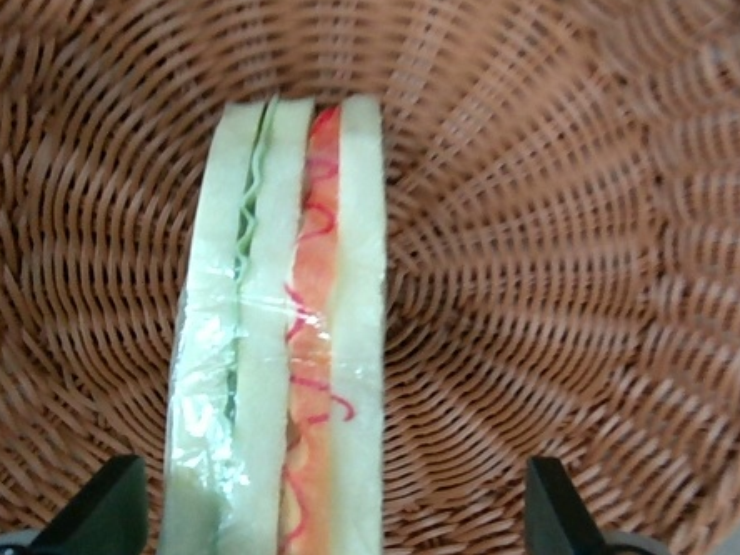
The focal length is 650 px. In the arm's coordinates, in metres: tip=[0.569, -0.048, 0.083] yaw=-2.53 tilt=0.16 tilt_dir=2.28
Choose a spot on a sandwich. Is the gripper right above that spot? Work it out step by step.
Sandwich: at (287, 402)
Spot straight below the gripper: (341, 467)
Error right in the picture ~ -0.013 m
Error up in the picture ~ 0.022 m
Picture right, in the arm's axes = (cos(yaw), sin(yaw)) = (cos(-2.53), sin(-2.53)) = (-0.819, -0.574)
Picture up, in the arm's axes = (-sin(yaw), cos(yaw)) = (0.574, -0.819)
Move = error right * picture right + error up * picture up = -0.013 * (-0.819, -0.574) + 0.022 * (0.574, -0.819) = (0.023, -0.011) m
Goal = tip + move = (0.569, -0.048) + (0.023, -0.011) = (0.592, -0.059) m
Length of the move = sqrt(0.023**2 + (-0.011)**2) = 0.025 m
Lined up (within 0.02 m)? 0.025 >= 0.02, so no
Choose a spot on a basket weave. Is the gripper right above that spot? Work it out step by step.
Basket weave: at (604, 219)
Spot straight below the gripper: (341, 467)
Error right in the picture ~ 0.085 m
Error up in the picture ~ 0.045 m
Picture right, in the arm's axes = (cos(yaw), sin(yaw)) = (cos(-2.53), sin(-2.53)) = (-0.819, -0.574)
Picture up, in the arm's axes = (-sin(yaw), cos(yaw)) = (0.574, -0.819)
Move = error right * picture right + error up * picture up = 0.085 * (-0.819, -0.574) + 0.045 * (0.574, -0.819) = (-0.044, -0.086) m
Goal = tip + move = (0.569, -0.048) + (-0.044, -0.086) = (0.525, -0.134) m
Length of the move = sqrt((-0.044)**2 + (-0.086)**2) = 0.097 m
Lined up (within 0.02 m)? 0.097 >= 0.02, so no
